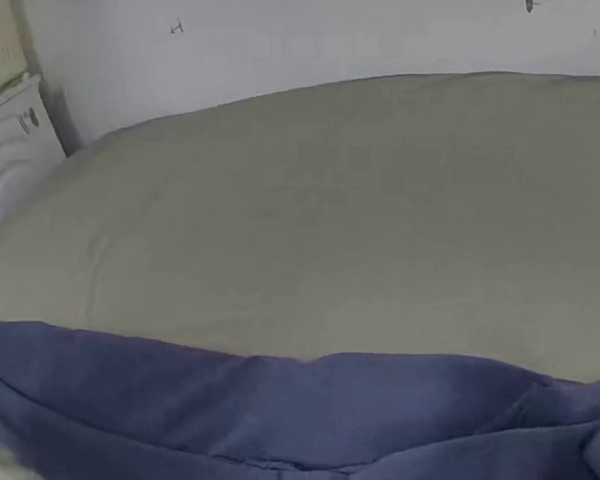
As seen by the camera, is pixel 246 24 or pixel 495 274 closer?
pixel 495 274

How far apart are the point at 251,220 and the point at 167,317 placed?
0.479 ft

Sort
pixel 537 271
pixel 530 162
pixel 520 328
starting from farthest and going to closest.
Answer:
pixel 530 162, pixel 537 271, pixel 520 328

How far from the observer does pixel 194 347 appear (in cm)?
30.0

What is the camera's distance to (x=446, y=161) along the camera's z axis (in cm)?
44.6

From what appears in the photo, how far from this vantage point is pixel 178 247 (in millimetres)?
444

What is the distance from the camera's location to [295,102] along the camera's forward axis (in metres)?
0.905

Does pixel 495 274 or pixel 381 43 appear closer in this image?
pixel 495 274

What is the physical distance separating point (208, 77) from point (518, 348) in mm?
1208

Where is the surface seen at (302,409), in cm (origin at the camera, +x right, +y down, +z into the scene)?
(-0.2, 9.1, 20.3)

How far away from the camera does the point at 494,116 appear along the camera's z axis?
55.0 centimetres

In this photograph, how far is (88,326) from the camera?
1.241 feet

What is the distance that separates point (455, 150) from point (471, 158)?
3.2 cm

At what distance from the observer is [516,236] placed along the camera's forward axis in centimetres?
30.0

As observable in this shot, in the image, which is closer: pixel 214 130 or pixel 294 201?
pixel 294 201

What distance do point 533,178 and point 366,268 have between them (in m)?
0.222

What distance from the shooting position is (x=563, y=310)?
22.5cm

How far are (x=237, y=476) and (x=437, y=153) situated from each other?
1.397ft

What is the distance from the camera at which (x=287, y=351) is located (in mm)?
270

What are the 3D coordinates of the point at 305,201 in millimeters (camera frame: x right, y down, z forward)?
(5, -42, 441)

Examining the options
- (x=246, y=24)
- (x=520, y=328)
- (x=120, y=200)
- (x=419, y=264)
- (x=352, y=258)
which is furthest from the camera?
(x=246, y=24)

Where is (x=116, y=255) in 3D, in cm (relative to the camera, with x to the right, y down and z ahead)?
(-23.7, 1.0, 48.3)

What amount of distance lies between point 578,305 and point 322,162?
375 mm
